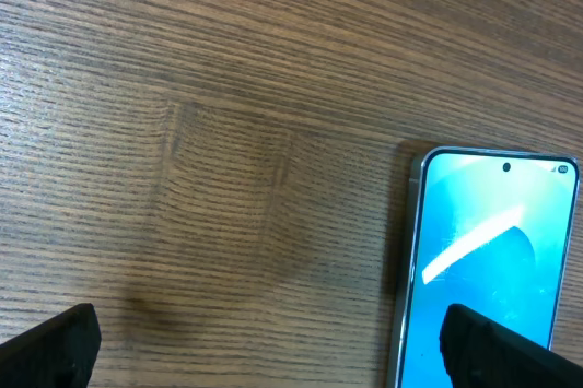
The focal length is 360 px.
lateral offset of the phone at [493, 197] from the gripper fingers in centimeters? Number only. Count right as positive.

8.3

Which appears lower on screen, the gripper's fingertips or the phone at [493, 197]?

the gripper's fingertips

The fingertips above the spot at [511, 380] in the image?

yes

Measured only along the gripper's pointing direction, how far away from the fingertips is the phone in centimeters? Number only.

4.8

